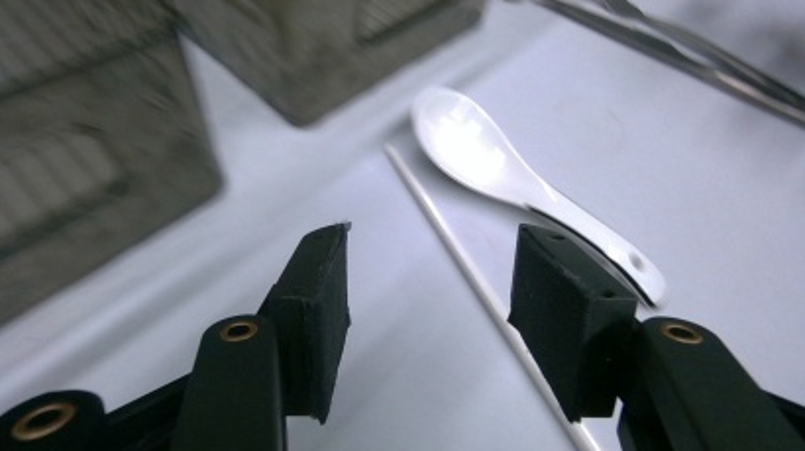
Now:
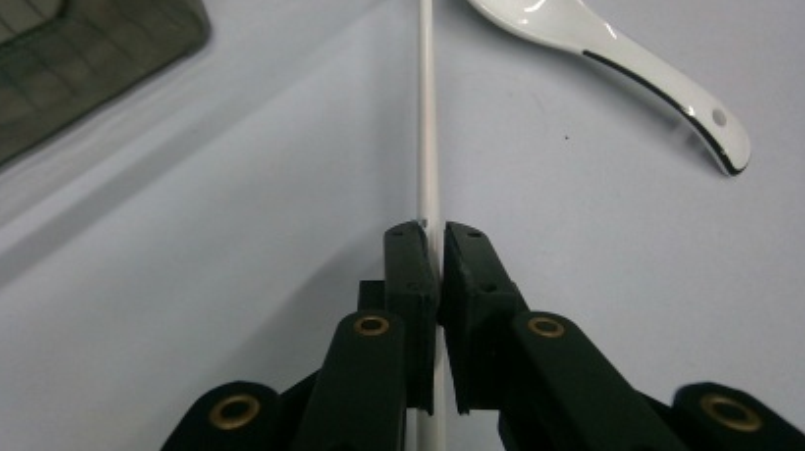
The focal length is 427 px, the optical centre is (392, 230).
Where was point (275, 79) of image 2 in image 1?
[275, 223]
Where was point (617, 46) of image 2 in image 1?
[553, 201]
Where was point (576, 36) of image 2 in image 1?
[519, 193]
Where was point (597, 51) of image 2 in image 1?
[536, 205]
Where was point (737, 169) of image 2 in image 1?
[655, 304]
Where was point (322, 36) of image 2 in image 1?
[316, 187]
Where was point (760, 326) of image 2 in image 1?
hidden
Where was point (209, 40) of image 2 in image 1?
[223, 189]
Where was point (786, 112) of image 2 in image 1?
[692, 255]
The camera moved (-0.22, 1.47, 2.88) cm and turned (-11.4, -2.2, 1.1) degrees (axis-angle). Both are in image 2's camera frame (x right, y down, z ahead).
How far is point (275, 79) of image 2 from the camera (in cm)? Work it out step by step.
Same point in image 1: (275, 223)
Lens distortion: small
Without the rotation = (275, 223) rotated by (11.4, 2.2, -1.1) degrees = (289, 139)
Disparity in y = 139 - 79 = 60 px
Pixels from centre = 139 - 230 = -91 px
Depth = (focal length * move down - pixels from centre * move ahead) / disparity = (427 * 1.47 - (-91) * 2.88) / 60 = (627.69 - (-262.08)) / 60 = 889.77 / 60 = 14.8 cm
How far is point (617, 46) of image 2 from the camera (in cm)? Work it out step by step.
Same point in image 1: (553, 201)
Lens distortion: small
Without the rotation = (553, 201) rotated by (11.4, 2.2, -1.1) degrees = (577, 109)
Disparity in y = 109 - 46 = 63 px
Pixels from centre = 109 - 230 = -121 px
Depth = (focal length * move down - pixels from centre * move ahead) / disparity = (427 * 1.47 - (-121) * 2.88) / 63 = (627.69 - (-348.48)) / 63 = 976.17 / 63 = 15.5 cm
